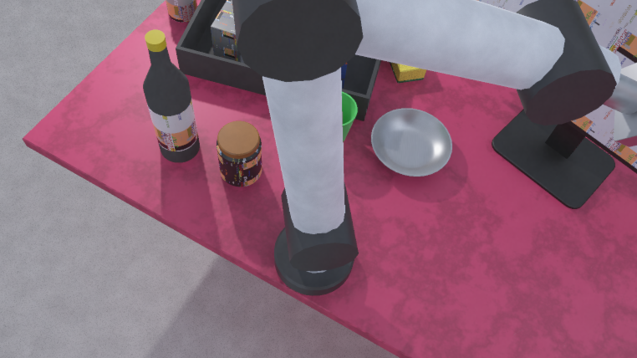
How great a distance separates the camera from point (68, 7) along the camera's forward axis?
246.9 centimetres

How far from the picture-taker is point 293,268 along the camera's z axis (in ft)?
3.42

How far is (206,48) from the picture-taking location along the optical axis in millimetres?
1320

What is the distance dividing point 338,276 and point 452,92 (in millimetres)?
516

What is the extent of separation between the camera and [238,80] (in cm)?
125.3

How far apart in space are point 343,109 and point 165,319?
1.00 m

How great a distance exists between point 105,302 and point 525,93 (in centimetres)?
152.8

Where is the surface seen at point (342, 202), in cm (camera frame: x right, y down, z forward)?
(3.4, 3.4, 87.2)

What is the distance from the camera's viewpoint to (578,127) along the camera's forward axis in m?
1.14

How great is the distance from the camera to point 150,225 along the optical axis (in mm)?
2006

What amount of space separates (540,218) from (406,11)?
73.0cm

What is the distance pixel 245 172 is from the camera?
110.8cm

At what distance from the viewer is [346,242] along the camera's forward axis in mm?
908

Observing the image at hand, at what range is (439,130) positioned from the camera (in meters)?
1.23

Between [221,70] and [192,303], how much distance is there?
0.90 m

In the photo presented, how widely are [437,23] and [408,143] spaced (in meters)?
0.65

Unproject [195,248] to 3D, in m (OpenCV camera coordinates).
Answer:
(-0.400, 0.227, 1.975)

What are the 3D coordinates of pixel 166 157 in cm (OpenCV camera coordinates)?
(-29.0, -4.1, 116.9)
